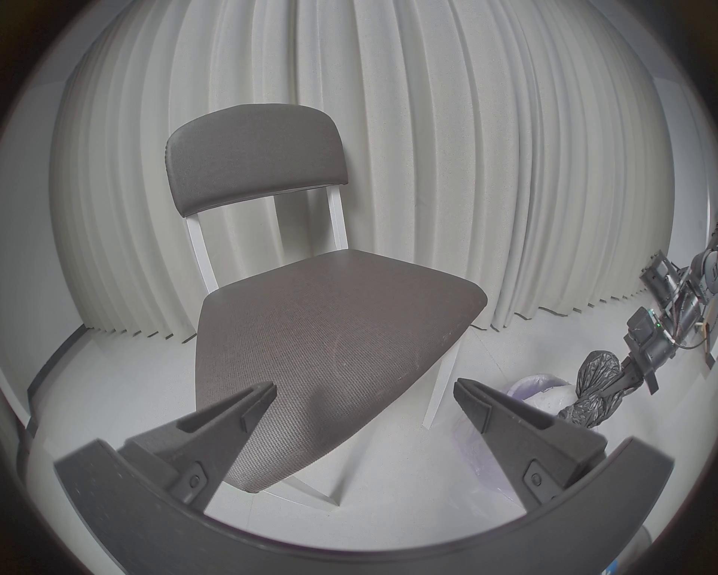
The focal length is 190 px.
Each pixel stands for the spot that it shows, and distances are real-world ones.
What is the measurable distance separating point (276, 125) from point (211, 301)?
14.66 inches

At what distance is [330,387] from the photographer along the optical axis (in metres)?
0.146

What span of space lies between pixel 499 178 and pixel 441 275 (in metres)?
0.523

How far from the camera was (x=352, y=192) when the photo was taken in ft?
1.787

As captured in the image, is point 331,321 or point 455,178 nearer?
point 331,321

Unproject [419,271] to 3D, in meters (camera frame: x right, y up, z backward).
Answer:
(0.105, 0.028, -0.327)

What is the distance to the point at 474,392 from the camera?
74 millimetres

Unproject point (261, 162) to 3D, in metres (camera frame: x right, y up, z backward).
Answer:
(-0.192, 0.249, -0.318)

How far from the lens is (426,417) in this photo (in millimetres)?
438

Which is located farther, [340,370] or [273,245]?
[273,245]

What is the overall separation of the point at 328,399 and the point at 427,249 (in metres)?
0.625

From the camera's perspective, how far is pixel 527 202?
0.484 m

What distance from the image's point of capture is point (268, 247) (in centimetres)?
65.4

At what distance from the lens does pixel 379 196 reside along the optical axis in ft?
1.972

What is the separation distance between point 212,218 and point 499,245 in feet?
3.410

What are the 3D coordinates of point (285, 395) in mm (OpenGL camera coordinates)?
(-60, -88, -140)

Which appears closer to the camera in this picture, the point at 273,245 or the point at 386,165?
the point at 386,165

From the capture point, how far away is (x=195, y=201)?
0.864 feet

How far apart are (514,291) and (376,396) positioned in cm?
82.5

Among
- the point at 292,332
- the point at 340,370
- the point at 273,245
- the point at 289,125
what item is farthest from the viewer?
the point at 273,245

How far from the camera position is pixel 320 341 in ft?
0.637

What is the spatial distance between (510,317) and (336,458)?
0.863m

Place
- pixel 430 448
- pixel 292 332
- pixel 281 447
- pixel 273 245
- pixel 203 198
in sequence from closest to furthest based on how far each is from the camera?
pixel 281 447 < pixel 292 332 < pixel 203 198 < pixel 430 448 < pixel 273 245
